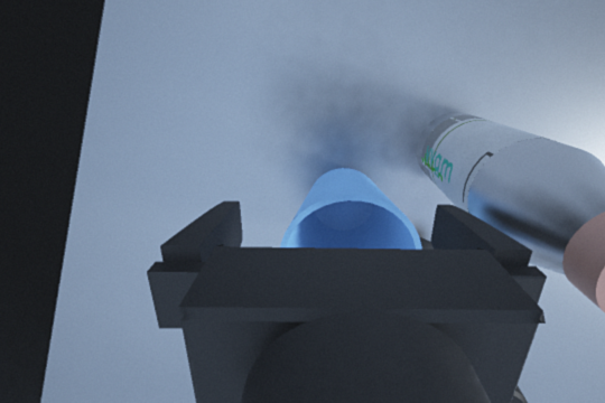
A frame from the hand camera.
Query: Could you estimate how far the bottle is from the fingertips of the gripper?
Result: 78 millimetres
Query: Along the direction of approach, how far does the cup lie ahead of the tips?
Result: 92 millimetres
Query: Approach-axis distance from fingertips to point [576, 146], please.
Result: 92 millimetres
